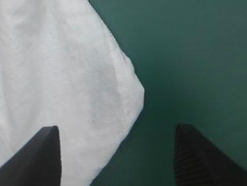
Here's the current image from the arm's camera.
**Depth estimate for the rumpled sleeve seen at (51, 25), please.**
I'd estimate 23 centimeters.

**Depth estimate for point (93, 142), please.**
I'd estimate 22 centimeters.

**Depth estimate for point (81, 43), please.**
I'd estimate 22 centimeters.

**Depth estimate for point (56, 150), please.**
I'd estimate 11 centimeters.

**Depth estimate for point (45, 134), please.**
I'd estimate 11 centimeters.

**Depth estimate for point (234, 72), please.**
I'd estimate 22 centimeters.

